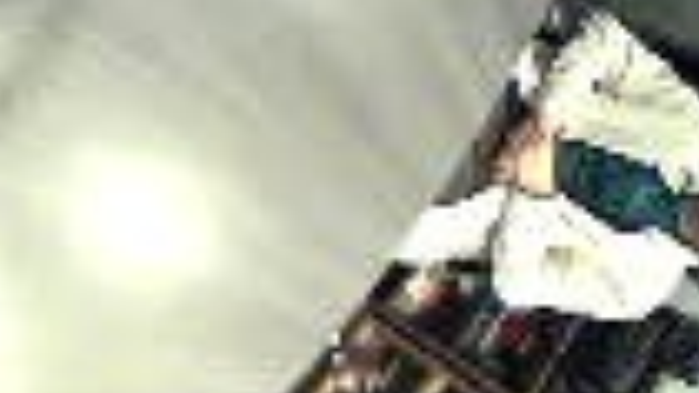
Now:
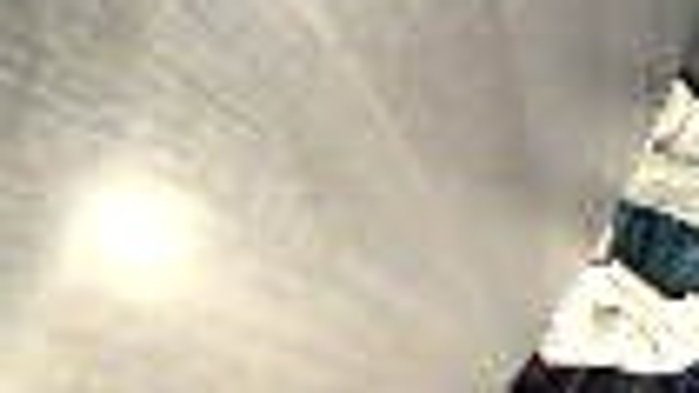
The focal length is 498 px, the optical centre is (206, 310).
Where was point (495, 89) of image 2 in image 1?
out of view
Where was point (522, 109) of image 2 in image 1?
out of view
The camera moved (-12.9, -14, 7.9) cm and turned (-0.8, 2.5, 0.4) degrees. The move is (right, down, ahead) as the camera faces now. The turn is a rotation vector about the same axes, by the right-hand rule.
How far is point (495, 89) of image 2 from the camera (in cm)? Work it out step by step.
Match in image 1: out of view, so can't triangulate
Estimated depth ≈ 15.9 cm
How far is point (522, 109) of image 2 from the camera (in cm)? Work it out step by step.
Match in image 1: out of view, so can't triangulate
Estimated depth ≈ 18.0 cm
